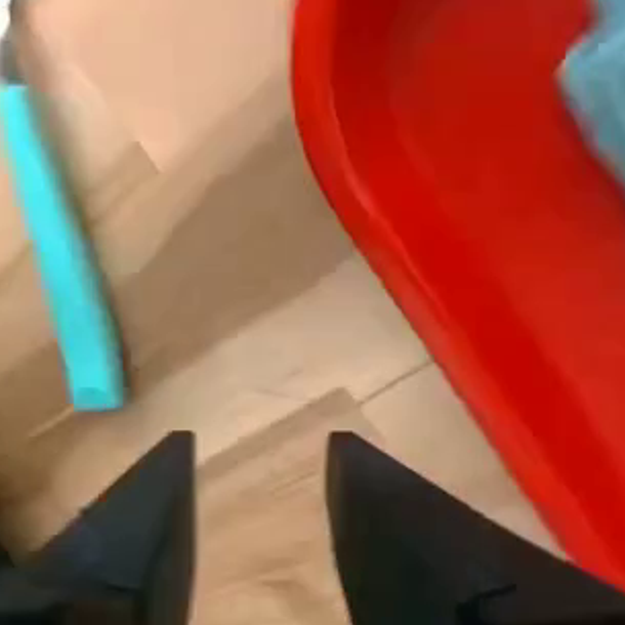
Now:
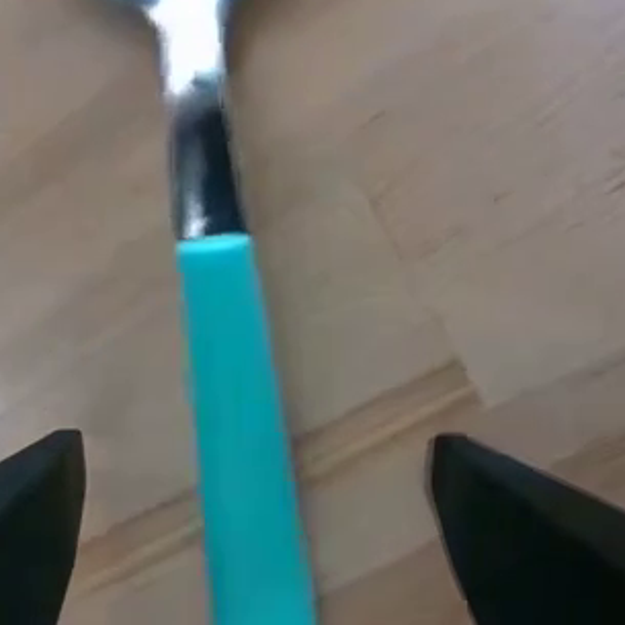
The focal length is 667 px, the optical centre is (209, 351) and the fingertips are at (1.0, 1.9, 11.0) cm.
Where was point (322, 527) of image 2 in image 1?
[105, 248]
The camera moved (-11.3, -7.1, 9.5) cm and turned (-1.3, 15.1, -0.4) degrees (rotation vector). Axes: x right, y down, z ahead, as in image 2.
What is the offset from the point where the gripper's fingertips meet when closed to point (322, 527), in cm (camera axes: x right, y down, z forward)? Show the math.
In image 1: (105, 248)
Lens distortion: small
Corrected for the turn = (105, 248) rotated by (1.3, -15.1, 0.4) degrees = (-87, 222)
Parallax in x = -87 - 322 = -409 px
Pixels from centre = -87 - 209 = -296 px
Depth = (focal length · move right - pixels from centre · move ahead) / parallax = (667 · (-11.3) - (-296) · 9.5) / (-409) = (-7537.1 - (-2812)) / (-409) = -4725.1 / (-409) = 11.6 cm
Right of the camera = (x - centre x) · depth / focal length = (322 - 209) · 11.6 / 667 = 2.0 cm
Down from the camera = (y - centre y) · depth / focal length = (527 - 351) · 11.6 / 667 = 3.1 cm
From the fingertips = (right, down, depth) - fingertips = (2.0, 3.1, 11.6) - (1.0, 1.9, 11.0) = (1.0, 1.2, 0.6) cm
Would the fingertips close on that exact spot? maybe
